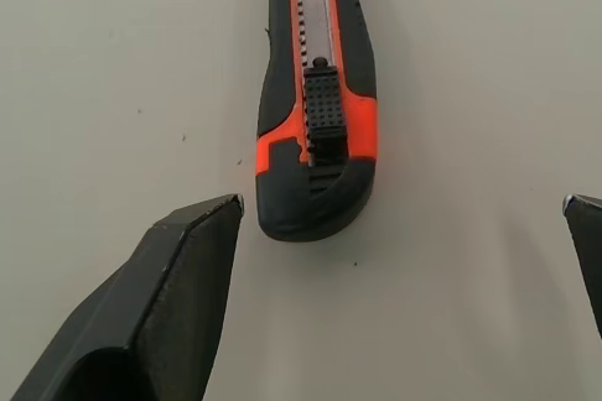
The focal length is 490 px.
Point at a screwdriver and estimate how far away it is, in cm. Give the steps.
Location: (318, 104)
Endpoints: (268, 65), (374, 70)
Size in pixels = sqrt((374 - 268)^2 + (70 - 65)^2) = 106 px
Actual size: about 3.4 cm
Distance = focal length * actual size / size in pixels = 490 * 3.4 / 106 = 15.7 cm
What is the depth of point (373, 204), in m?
0.156
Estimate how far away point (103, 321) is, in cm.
6.0
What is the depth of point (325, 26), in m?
0.166
